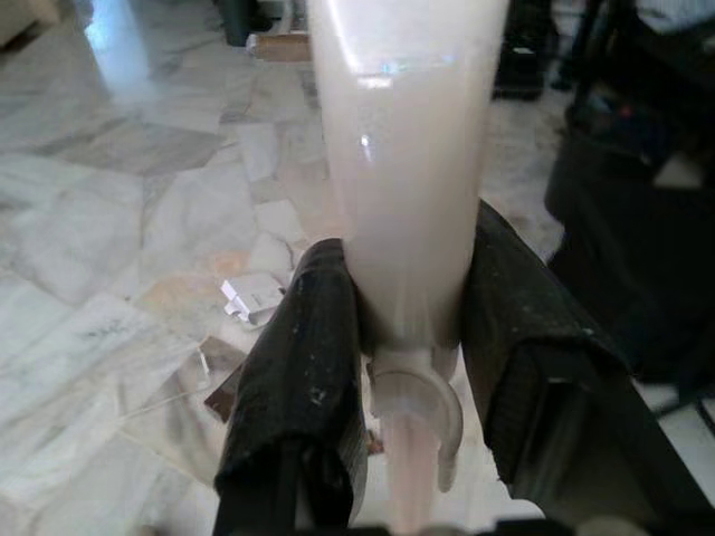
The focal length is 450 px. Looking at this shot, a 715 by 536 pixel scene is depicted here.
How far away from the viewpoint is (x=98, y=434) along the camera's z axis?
2.688 feet

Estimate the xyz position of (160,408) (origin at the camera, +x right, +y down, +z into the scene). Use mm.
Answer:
(-374, 274, 853)

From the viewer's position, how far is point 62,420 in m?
0.84

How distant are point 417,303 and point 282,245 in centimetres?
111.1

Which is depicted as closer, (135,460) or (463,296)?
(463,296)

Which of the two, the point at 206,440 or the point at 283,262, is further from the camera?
the point at 283,262

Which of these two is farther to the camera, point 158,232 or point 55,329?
point 158,232

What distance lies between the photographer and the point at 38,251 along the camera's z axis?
1131 millimetres

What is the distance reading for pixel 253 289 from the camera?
0.98 meters

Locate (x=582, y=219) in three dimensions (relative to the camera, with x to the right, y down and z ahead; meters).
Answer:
(0.466, -0.091, 0.940)

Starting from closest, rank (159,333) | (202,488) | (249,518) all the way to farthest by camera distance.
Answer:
(249,518) < (202,488) < (159,333)

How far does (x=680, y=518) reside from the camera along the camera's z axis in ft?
0.29

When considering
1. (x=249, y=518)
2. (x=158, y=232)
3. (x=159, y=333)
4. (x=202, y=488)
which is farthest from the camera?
(x=158, y=232)

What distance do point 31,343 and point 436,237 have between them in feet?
3.73

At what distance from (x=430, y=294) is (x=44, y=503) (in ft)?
3.09

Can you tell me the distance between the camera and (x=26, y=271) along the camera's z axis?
1086 millimetres

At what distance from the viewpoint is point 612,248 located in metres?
0.84

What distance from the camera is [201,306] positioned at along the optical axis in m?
1.02

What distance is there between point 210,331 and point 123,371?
18.2 centimetres

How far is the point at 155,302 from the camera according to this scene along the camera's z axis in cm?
102.5

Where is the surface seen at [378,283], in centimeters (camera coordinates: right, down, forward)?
(0.3, 0.3, 7.0)

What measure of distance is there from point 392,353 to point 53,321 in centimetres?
113.6

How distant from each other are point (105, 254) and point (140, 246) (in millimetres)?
82
